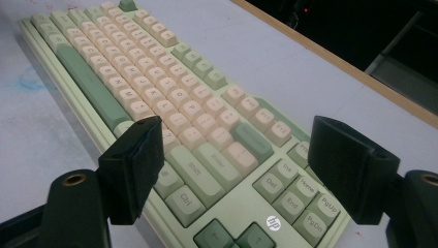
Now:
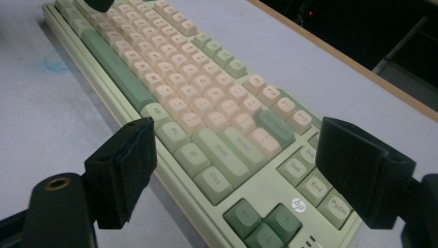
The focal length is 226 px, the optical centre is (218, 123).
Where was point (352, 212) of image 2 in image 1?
[330, 227]
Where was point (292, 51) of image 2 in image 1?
[279, 54]
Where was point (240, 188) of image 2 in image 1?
[213, 207]
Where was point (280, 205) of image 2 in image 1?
[254, 224]
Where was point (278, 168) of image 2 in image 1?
[254, 185]
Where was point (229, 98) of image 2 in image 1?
[206, 112]
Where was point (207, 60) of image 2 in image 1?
[185, 72]
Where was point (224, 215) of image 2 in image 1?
[195, 238]
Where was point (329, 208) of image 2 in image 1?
[304, 225]
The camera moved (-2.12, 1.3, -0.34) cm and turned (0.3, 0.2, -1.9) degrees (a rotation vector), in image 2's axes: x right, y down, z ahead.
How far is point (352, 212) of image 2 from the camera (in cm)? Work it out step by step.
In image 1: (330, 227)
Lens distortion: small
Corrected for the turn = (330, 227) rotated by (-0.3, -0.2, 1.9) degrees = (326, 232)
Shift in x = 326 − 352 = -26 px
Pixels from centre = 326 − 218 = 108 px
Depth = (focal length × move right − pixels from centre × move ahead) ÷ shift = (226 × (-2.12) − 108 × (-0.34)) ÷ (-26) = (-479.12 − (-36.72)) ÷ (-26) = -442.4 ÷ (-26) = 17.0 cm
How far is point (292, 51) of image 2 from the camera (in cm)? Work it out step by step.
In image 1: (279, 54)
Lens distortion: small
Corrected for the turn = (279, 54) rotated by (-0.3, -0.2, 1.9) degrees = (280, 57)
Shift in x = 280 − 292 = -12 px
Pixels from centre = 280 − 218 = 62 px
Depth = (focal length × move right − pixels from centre × move ahead) ÷ shift = (226 × (-2.12) − 62 × (-0.34)) ÷ (-12) = (-479.12 − (-21.08)) ÷ (-12) = -458.04 ÷ (-12) = 38.2 cm
